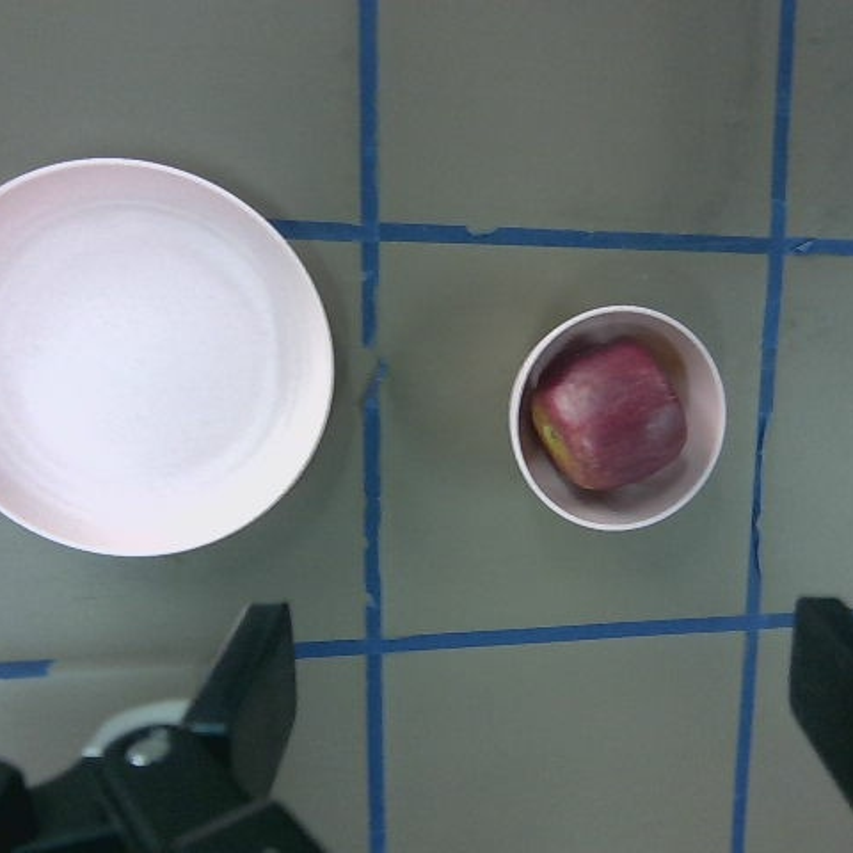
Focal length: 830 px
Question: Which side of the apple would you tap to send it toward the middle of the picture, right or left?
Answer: right

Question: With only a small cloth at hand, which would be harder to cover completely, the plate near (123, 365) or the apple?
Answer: the plate

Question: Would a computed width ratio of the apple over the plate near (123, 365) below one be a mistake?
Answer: no

